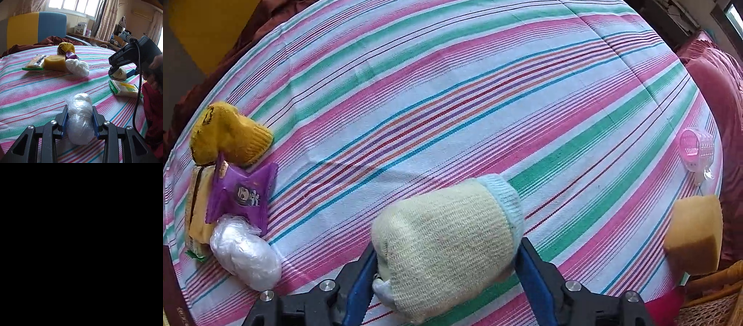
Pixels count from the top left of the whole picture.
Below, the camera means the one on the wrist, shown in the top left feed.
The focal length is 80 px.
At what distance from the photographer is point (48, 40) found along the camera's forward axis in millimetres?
482

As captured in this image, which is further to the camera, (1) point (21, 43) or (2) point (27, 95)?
(1) point (21, 43)

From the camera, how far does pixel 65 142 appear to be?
0.254ft

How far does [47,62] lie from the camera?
182 millimetres

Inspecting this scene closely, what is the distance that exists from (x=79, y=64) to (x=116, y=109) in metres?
0.14

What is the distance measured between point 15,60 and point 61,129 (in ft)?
1.01

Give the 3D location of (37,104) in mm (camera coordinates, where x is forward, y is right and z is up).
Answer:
(113, -76, -38)

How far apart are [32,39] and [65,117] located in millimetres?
924

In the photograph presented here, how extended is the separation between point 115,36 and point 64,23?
1647 mm

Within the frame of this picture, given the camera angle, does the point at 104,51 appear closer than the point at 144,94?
No

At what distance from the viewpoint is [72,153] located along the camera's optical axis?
0.218 feet

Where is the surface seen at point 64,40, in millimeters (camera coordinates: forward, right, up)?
(640, -158, 390)

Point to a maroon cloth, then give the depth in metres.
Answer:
(50, 41), 0.484 metres

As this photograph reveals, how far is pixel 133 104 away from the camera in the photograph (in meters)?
0.16

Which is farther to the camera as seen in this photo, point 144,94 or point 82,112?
point 144,94

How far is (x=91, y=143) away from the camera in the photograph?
0.271 feet

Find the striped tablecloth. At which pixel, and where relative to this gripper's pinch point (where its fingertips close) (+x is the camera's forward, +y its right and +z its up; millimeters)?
(30, 90), offset (3, -101, 29)

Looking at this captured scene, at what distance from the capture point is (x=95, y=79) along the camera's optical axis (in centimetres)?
21.4

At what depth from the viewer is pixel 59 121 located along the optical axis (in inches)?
2.85
